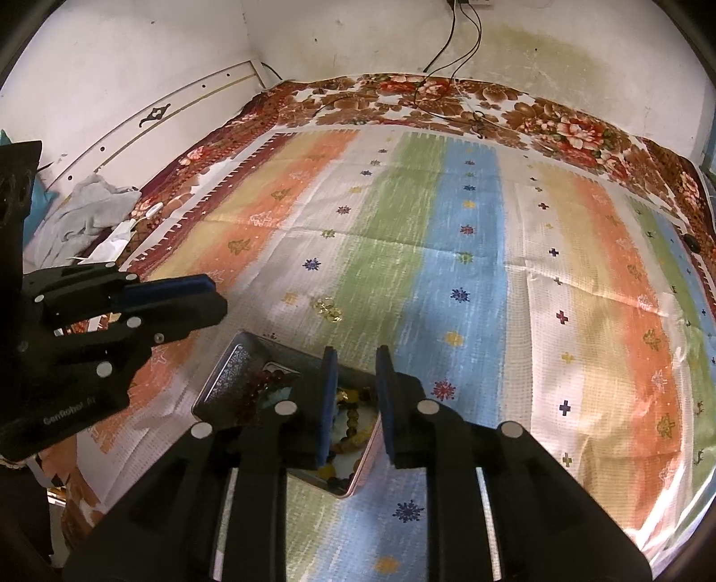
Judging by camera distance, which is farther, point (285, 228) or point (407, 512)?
point (285, 228)

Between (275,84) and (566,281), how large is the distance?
1327mm

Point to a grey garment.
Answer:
(85, 215)

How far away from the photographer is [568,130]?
560 millimetres

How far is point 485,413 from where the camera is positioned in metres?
0.21

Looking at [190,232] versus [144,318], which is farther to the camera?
[190,232]

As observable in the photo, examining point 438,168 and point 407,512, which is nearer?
point 407,512

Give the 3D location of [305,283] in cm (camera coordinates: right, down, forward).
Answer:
(-6.5, -0.7, 33.8)

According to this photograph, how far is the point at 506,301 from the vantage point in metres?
0.29

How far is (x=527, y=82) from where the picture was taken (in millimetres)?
639

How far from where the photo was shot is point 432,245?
14.04 inches

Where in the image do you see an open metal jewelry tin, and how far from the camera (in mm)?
(233, 376), 223 mm

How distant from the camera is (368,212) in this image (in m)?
0.41

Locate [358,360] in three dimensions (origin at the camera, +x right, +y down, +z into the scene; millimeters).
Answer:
(1, 71, 269)

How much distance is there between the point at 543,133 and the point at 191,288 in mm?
934

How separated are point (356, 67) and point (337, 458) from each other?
126.1 centimetres

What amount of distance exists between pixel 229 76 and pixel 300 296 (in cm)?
117.7

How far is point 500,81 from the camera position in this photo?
27.26 inches

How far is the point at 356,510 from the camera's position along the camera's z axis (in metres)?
0.18
